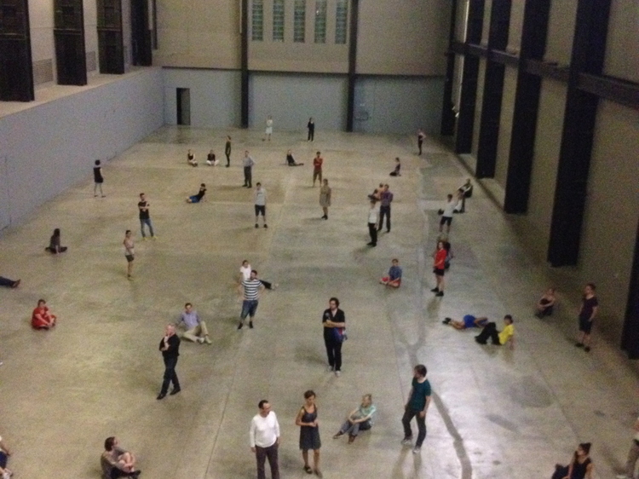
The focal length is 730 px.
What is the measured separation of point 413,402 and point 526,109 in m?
17.5

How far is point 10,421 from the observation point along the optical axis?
12102mm

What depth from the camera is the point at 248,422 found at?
12.4m

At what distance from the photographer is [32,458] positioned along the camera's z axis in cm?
1114

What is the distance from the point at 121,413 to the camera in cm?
1251

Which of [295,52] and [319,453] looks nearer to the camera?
[319,453]

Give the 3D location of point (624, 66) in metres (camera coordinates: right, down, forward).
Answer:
(7.57, -4.28, 18.06)

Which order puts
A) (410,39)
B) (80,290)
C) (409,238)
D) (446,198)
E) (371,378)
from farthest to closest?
1. (410,39)
2. (446,198)
3. (409,238)
4. (80,290)
5. (371,378)

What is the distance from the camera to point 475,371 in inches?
572

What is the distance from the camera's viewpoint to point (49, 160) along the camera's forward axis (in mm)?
26688

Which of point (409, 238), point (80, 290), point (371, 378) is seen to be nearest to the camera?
point (371, 378)

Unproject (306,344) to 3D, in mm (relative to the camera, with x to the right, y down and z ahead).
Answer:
(-280, 2230, 15445)

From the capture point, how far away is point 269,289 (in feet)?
60.8

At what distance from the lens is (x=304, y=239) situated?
22781 millimetres

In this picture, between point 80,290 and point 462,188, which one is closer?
point 80,290

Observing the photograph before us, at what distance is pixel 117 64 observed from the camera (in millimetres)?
37875

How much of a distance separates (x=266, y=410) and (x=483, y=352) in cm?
680

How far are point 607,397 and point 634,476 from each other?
2.69 m

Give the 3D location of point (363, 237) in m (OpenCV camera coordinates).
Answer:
(1.40, -0.07, 23.30)

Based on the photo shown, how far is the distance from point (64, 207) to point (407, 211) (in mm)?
12244

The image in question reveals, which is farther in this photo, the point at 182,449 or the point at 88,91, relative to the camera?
the point at 88,91

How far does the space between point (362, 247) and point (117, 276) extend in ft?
24.2

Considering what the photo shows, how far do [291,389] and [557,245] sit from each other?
1055 centimetres
